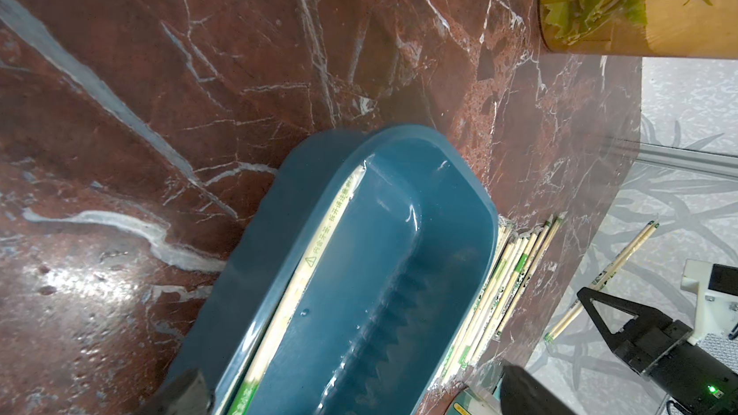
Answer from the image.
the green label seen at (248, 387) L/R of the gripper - Left.
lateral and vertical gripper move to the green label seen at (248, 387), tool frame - Left by 2.5 inches, down by 3.4 inches.
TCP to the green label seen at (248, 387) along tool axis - 2.3 inches.
